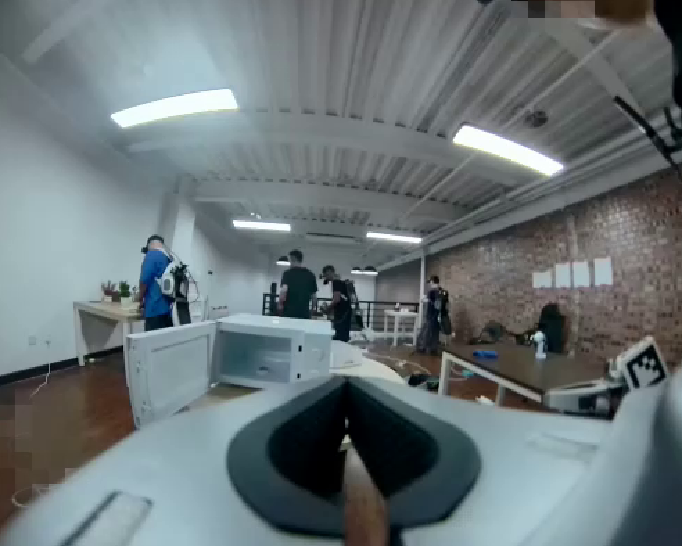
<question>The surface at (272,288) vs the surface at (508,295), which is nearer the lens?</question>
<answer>the surface at (508,295)</answer>
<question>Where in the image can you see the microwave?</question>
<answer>(262,349)</answer>
